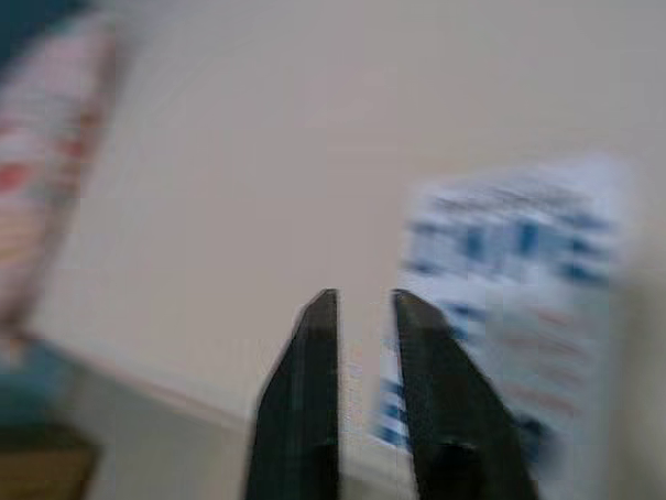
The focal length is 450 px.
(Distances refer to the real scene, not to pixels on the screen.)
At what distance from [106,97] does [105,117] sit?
38 mm

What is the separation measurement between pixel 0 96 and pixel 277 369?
121.7 centimetres

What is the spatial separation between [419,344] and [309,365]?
2.1 cm

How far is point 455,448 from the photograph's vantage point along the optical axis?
0.07m

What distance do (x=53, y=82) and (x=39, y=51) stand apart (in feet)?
0.63

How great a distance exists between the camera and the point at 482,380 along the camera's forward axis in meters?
0.08

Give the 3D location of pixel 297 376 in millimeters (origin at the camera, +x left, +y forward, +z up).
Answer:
(6, 77, -22)

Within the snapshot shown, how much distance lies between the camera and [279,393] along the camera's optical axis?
0.249 feet

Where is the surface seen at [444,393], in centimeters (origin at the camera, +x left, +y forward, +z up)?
(-1.8, 7.3, -2.3)

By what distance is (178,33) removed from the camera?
0.80 metres

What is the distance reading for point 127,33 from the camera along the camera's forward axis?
88.4 centimetres

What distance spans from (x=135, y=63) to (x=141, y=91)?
0.299ft

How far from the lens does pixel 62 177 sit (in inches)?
31.43

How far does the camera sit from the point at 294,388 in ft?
0.25

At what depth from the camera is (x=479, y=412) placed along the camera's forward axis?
7.2 centimetres

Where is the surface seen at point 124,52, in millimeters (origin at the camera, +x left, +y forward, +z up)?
(402, 846, 381)

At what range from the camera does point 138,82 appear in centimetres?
81.5
